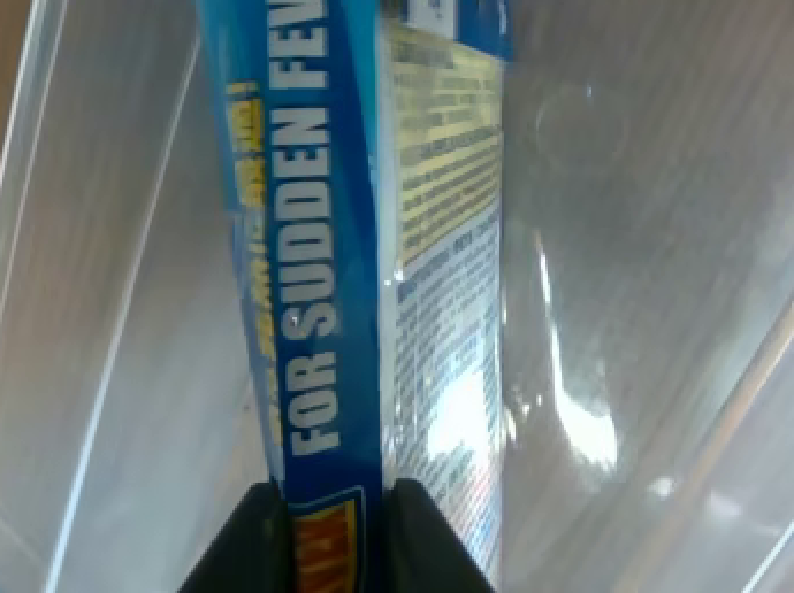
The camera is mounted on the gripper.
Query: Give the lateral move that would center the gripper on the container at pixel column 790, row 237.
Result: 9.5 cm right.
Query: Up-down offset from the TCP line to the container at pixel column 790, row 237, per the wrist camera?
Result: 1.2 cm up.
